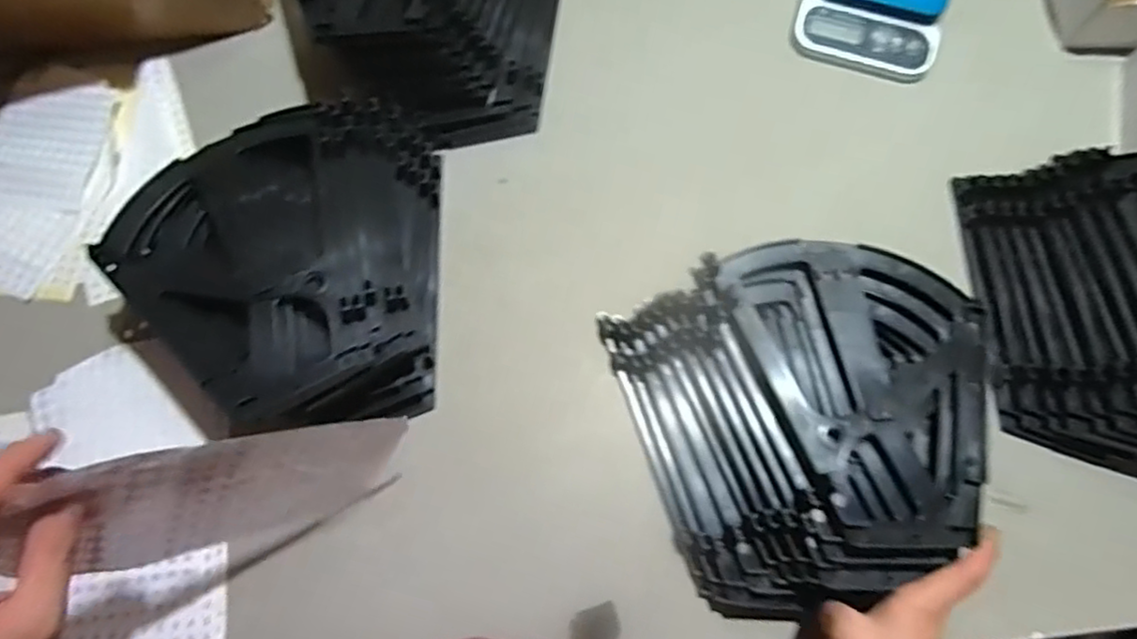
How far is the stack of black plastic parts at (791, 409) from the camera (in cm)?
53.0
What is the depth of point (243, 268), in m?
0.516
